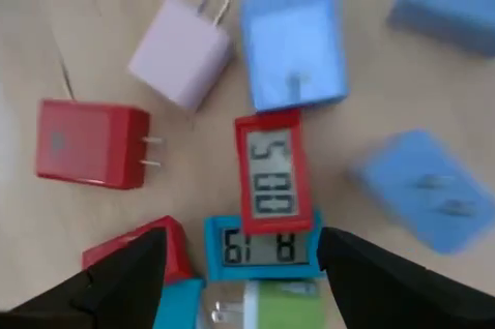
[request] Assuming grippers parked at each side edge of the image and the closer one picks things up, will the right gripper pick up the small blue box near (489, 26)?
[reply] yes
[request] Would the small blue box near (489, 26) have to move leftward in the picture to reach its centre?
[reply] yes
